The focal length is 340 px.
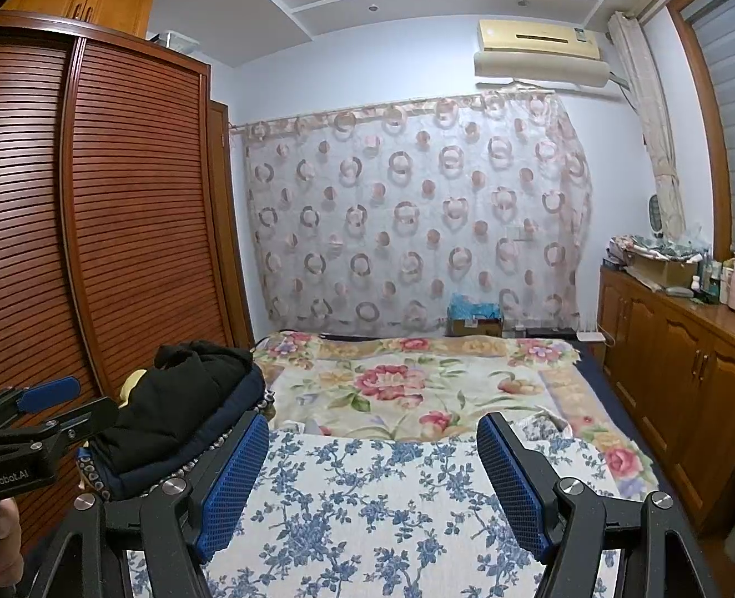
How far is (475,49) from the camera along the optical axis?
167.0 centimetres

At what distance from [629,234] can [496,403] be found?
1514mm

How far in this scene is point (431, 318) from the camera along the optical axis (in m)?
2.058

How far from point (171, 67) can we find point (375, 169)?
1311 mm

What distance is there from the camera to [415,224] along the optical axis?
1984 millimetres

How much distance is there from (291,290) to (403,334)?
0.773m

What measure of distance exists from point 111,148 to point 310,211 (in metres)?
1.418

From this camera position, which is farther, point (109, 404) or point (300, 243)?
point (300, 243)

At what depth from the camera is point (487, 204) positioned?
1877 mm

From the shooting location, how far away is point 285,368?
1.154 m

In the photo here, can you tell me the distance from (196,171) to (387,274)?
4.133 ft

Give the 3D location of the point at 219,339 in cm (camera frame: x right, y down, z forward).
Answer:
(-57.7, 15.1, 125.5)

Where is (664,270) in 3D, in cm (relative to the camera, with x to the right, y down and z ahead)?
(134.4, -16.6, 113.6)

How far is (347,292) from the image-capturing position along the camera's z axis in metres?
2.135

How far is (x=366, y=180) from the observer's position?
1981 mm

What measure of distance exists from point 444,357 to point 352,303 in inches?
40.27

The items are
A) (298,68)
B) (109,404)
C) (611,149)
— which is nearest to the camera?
(109,404)

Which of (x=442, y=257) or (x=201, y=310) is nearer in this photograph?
(x=201, y=310)

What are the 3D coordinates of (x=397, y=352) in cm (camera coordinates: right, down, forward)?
(11.0, 19.9, 127.5)

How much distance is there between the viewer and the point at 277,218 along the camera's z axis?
6.947 feet

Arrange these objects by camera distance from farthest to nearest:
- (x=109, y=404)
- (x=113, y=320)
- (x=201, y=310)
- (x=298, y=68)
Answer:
1. (x=298, y=68)
2. (x=201, y=310)
3. (x=113, y=320)
4. (x=109, y=404)

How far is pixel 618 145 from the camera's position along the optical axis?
5.303ft

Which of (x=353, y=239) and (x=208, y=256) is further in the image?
(x=353, y=239)
